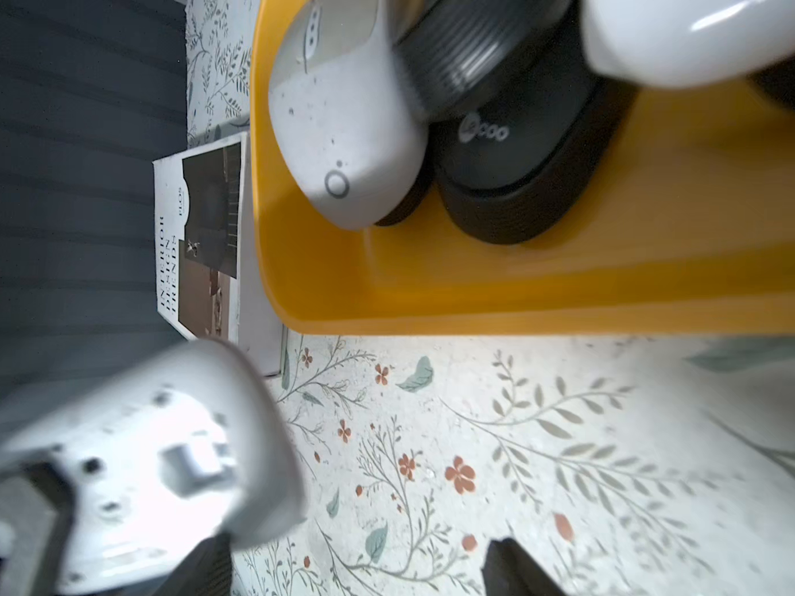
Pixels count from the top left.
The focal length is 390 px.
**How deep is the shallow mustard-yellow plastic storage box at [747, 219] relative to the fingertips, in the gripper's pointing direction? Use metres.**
0.045 metres more.

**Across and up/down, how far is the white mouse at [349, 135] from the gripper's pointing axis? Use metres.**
In the gripper's own frame, pointing the fingers straight at the white mouse at [349, 135] calls for a shift of 0.006 metres to the left and 0.086 metres up.

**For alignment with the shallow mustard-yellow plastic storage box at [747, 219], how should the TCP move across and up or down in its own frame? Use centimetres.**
It's 10.4 centimetres to the right and 6.8 centimetres up.

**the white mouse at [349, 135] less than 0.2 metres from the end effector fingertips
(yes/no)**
yes

